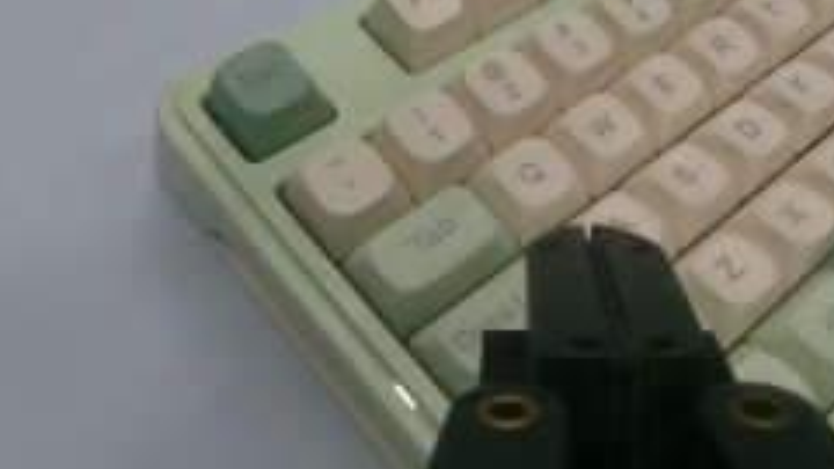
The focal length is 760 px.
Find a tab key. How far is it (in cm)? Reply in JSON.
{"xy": [436, 248], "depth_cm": 13.1}
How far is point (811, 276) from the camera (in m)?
0.14
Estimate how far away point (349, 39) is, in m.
0.16
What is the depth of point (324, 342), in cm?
13.3
